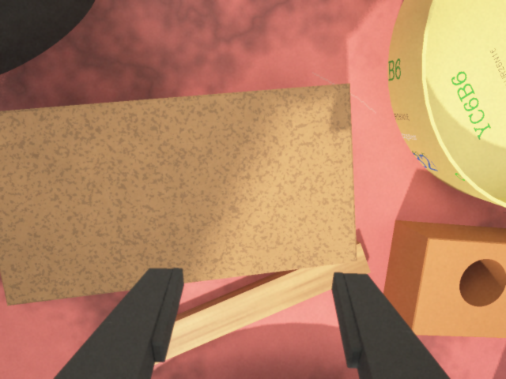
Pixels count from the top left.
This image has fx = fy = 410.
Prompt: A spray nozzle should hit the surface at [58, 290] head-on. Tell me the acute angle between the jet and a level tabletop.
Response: 90 degrees

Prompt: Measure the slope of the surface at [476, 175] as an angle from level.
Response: 0 degrees

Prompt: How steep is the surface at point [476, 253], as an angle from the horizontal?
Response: 0 degrees

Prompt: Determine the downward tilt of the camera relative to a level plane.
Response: 78 degrees

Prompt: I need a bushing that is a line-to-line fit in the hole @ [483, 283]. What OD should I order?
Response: 2.2 centimeters

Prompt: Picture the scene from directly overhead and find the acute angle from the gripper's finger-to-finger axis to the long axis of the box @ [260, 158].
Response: 6 degrees

